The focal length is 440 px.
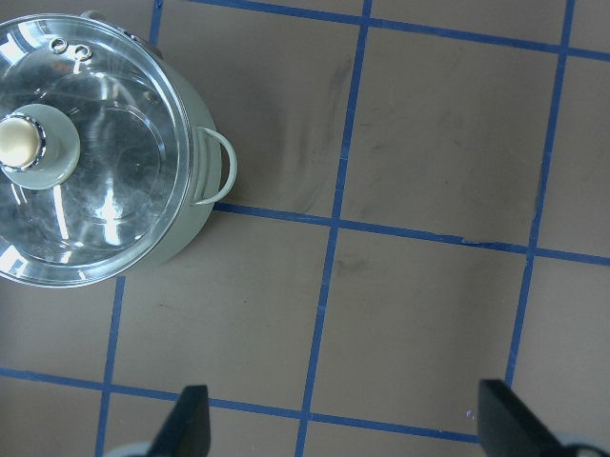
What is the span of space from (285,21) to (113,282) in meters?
0.37

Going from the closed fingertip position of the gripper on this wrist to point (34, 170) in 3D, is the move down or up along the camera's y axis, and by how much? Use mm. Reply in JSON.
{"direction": "up", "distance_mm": 103}

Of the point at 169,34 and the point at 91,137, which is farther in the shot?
the point at 169,34

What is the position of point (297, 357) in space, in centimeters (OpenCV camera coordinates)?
(-1.6, 15.9, 53.1)

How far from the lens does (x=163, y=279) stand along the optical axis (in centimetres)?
52.8

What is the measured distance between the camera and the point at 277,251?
1.723 feet

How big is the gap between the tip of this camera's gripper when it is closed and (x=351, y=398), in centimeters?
40.3

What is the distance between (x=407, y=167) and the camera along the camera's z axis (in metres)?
0.52

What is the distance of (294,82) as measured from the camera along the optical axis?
51.5cm

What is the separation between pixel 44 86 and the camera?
0.40m

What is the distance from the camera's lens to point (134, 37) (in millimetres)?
385

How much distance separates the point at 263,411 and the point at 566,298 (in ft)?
1.27

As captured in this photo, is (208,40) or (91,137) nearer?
(91,137)

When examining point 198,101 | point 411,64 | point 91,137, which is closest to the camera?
point 91,137

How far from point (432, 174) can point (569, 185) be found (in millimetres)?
162

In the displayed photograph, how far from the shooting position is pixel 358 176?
520 mm

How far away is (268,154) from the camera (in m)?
0.52

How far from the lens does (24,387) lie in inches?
21.11

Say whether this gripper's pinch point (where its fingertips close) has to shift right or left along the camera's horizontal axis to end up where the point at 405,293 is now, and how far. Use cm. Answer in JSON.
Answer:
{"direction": "right", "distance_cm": 10.2}

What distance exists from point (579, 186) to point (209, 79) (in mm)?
453

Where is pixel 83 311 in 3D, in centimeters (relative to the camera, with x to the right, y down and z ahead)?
(-27.5, 10.4, 53.1)

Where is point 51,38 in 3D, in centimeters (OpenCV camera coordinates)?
(-23.3, -16.9, 39.4)

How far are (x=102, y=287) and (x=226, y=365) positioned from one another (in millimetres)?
176

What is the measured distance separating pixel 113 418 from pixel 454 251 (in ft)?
1.51

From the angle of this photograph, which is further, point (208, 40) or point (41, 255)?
point (208, 40)

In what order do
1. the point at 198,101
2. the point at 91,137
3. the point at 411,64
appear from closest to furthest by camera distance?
1. the point at 91,137
2. the point at 198,101
3. the point at 411,64

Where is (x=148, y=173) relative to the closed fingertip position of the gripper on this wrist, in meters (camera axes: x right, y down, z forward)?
(-0.157, -0.107, 0.238)
